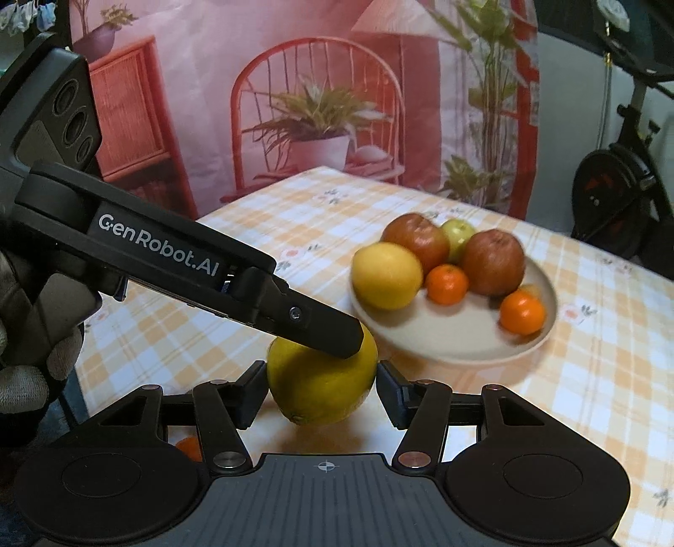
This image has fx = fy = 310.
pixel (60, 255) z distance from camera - 8.6 cm
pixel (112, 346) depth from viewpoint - 28.1 cm
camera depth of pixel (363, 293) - 26.0 cm
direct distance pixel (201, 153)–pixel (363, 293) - 57.5 cm
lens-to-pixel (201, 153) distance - 62.6 cm
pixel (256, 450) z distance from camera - 18.7 cm
